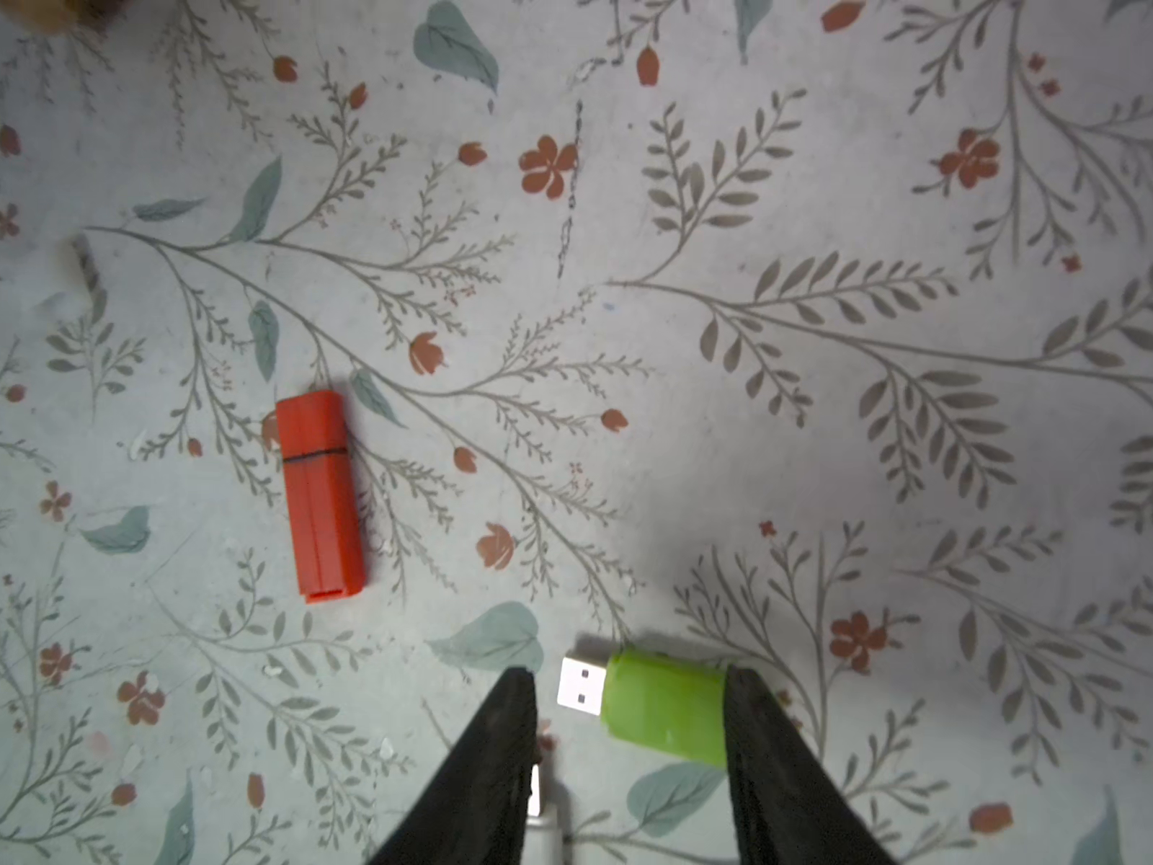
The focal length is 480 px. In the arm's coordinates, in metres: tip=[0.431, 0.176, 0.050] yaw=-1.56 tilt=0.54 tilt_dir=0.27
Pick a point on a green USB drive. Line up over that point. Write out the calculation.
Green USB drive: at (654, 708)
Spot straight below the gripper: (651, 635)
Gap right in the image ≈ 0.002 m
Gap up in the image ≈ -0.014 m
Image right, in the arm's axes = (cos(yaw), sin(yaw)) = (cos(-1.56), sin(-1.56)) = (0.011, -1.000)
Image up, in the arm's axes = (-sin(yaw), cos(yaw)) = (1.000, 0.011)
Move = gap right × image right + gap up × image up = 0.002 × (0.011, -1.000) + (-0.014) × (1.000, 0.011) = (-0.014, -0.002) m
Goal = tip + move = (0.431, 0.176) + (-0.014, -0.002) = (0.417, 0.174) m
Length of the move = √((-0.014)² + (-0.002)²) = 0.014 m
Lined up before moving (within 0.02 m)? 0.014 < 0.02, so yes
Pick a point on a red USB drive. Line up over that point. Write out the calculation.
Red USB drive: at (319, 495)
Spot straight below the gripper: (651, 635)
Gap right in the image ≈ -0.095 m
Gap up in the image ≈ 0.033 m
Image right, in the arm's axes = (cos(yaw), sin(yaw)) = (cos(-1.56), sin(-1.56)) = (0.011, -1.000)
Image up, in the arm's axes = (-sin(yaw), cos(yaw)) = (1.000, 0.011)
Move = gap right × image right + gap up × image up = -0.095 × (0.011, -1.000) + 0.033 × (1.000, 0.011) = (0.032, 0.095) m
Goal = tip + move = (0.431, 0.176) + (0.032, 0.095) = (0.463, 0.271) m
Length of the move = √(0.032² + 0.095²) = 0.100 m
Lined up before moving (within 0.02 m)? 0.100 ≥ 0.02, so no
